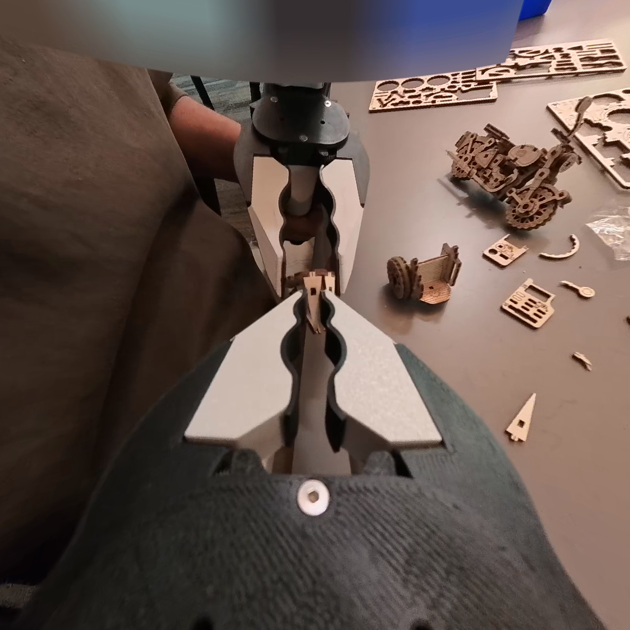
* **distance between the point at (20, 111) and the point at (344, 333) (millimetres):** 191
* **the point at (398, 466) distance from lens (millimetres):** 60
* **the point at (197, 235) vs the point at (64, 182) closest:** point at (64, 182)
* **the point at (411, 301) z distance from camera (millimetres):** 227
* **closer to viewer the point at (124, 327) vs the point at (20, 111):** point at (20, 111)
